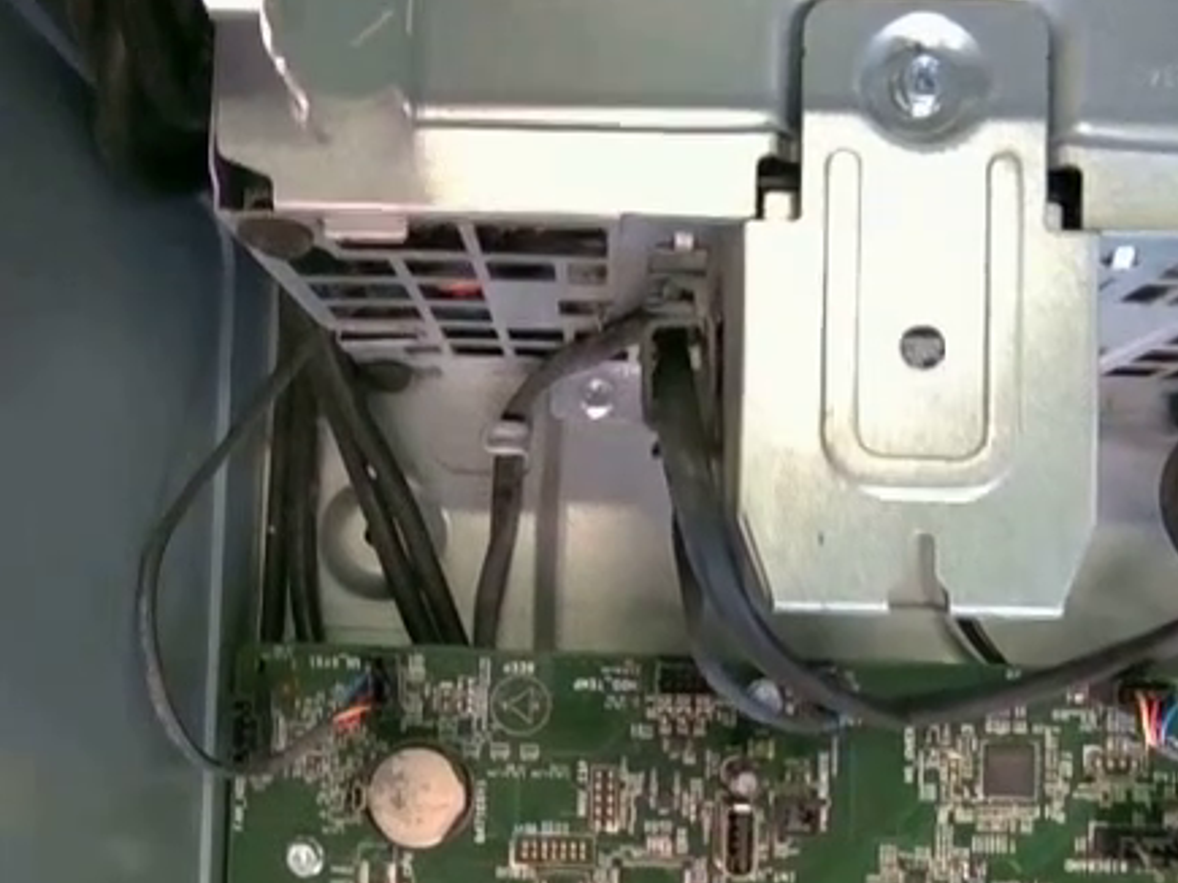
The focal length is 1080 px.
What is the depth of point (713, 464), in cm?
16.0
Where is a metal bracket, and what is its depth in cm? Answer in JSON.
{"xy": [913, 353], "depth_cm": 14.5}
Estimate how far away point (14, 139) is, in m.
0.141
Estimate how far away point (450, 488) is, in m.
0.243
